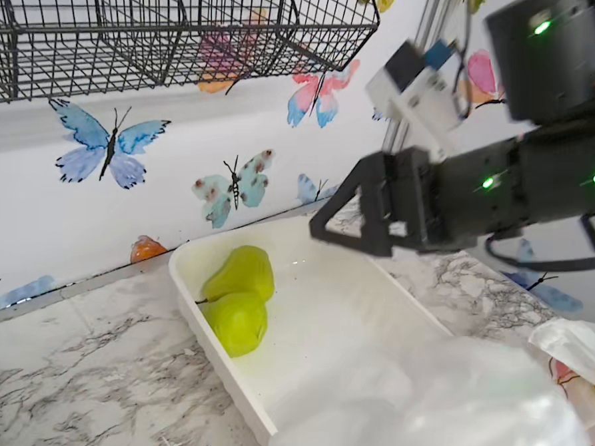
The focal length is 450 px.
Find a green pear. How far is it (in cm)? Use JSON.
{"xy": [242, 273], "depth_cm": 52.6}
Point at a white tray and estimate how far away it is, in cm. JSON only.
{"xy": [344, 315], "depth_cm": 60.3}
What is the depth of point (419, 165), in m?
0.28
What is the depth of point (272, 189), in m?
0.75
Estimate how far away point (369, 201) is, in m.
0.29
